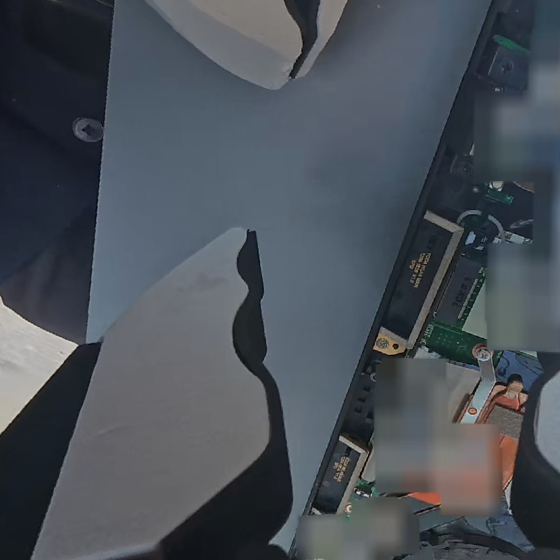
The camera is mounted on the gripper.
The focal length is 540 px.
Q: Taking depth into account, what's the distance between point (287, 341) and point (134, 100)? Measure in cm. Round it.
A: 9 cm
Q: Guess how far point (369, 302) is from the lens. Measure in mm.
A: 175 mm
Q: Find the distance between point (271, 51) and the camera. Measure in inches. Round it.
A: 4 in
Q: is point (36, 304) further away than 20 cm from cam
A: yep
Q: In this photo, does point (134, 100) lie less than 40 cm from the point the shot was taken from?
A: yep
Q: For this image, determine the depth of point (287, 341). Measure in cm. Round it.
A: 19 cm
